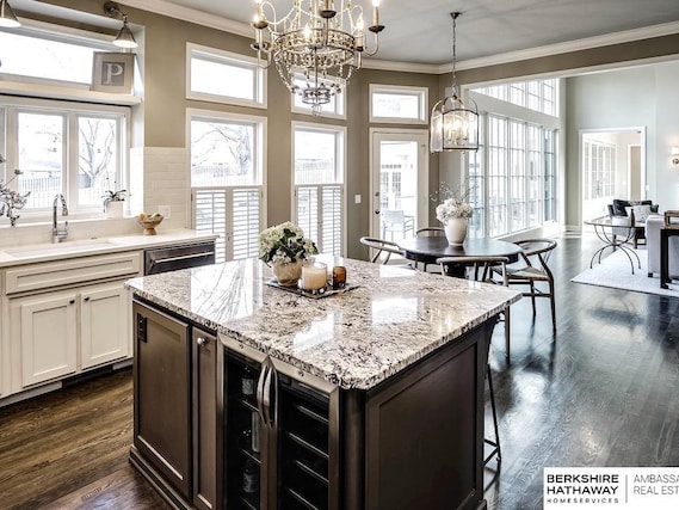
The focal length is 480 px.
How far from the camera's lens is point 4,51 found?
3.60 m

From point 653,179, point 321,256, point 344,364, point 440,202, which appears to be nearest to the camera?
point 344,364

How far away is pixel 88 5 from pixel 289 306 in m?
3.31

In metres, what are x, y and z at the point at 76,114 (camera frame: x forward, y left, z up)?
(3.99, 2.20, 1.18)

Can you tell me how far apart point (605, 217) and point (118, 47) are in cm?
863

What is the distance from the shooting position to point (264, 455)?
5.46ft

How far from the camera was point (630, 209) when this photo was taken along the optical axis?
9093mm

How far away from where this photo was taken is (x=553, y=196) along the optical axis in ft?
40.1

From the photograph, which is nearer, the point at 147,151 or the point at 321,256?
the point at 321,256

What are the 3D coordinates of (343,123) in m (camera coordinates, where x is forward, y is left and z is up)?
(6.16, -0.04, 1.67)

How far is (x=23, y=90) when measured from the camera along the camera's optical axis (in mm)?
3431

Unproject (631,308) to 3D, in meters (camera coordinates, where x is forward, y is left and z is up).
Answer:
(5.35, -3.16, -0.58)

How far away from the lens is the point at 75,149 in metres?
4.01

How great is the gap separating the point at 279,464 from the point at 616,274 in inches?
277

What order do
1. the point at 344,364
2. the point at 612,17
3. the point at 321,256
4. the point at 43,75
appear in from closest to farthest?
the point at 344,364 < the point at 321,256 < the point at 43,75 < the point at 612,17

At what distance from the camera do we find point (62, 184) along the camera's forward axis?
3.98 meters

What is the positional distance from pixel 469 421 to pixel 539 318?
3347mm

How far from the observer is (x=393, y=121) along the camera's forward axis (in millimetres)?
6655

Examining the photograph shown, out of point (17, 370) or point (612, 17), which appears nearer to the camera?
point (17, 370)

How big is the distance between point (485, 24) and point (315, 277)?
4.15m

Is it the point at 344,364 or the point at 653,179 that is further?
the point at 653,179

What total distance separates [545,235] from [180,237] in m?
9.68

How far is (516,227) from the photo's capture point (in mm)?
10260
